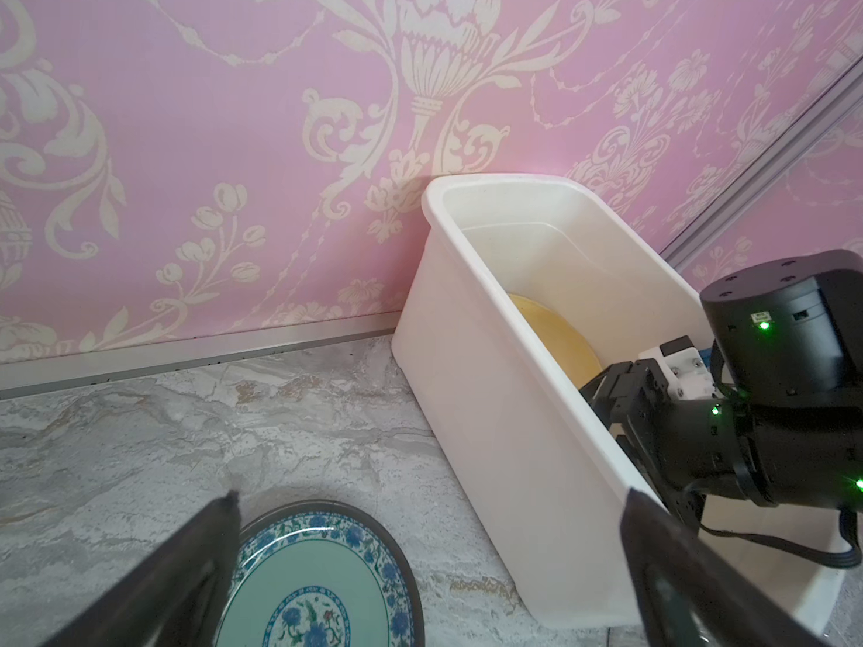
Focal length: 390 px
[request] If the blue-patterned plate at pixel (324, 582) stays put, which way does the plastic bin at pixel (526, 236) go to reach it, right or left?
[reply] Left
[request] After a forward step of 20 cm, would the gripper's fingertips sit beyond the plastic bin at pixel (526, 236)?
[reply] No
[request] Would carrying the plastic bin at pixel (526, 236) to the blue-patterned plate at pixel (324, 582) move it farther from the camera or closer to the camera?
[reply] Closer
